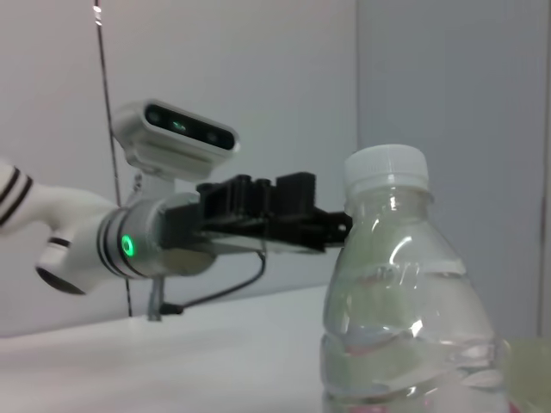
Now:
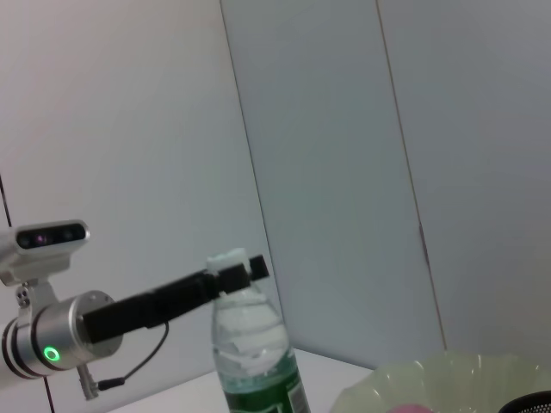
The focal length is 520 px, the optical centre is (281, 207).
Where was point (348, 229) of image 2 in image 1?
[453, 179]
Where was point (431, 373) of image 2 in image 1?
[516, 356]
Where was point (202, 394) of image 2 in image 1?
[268, 312]
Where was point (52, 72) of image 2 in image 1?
out of view
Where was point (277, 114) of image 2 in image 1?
[399, 35]
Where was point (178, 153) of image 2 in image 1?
[283, 63]
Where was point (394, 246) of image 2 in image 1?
[505, 210]
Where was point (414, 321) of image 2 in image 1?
[507, 294]
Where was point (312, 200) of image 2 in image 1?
[419, 140]
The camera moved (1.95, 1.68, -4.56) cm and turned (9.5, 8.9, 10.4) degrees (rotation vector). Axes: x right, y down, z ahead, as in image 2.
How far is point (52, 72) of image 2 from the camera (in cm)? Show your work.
Match in image 1: out of view, so can't triangulate
Estimated depth ~ 79.0 cm
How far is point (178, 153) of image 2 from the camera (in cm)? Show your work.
Match in image 1: (283, 63)
Lens distortion: small
Without the rotation = (283, 63) rotated by (-9.5, -8.9, -10.4) degrees = (185, 160)
Disparity in x = 185 - 178 = 7 px, too small to triangulate
Estimated depth ~ 87.9 cm
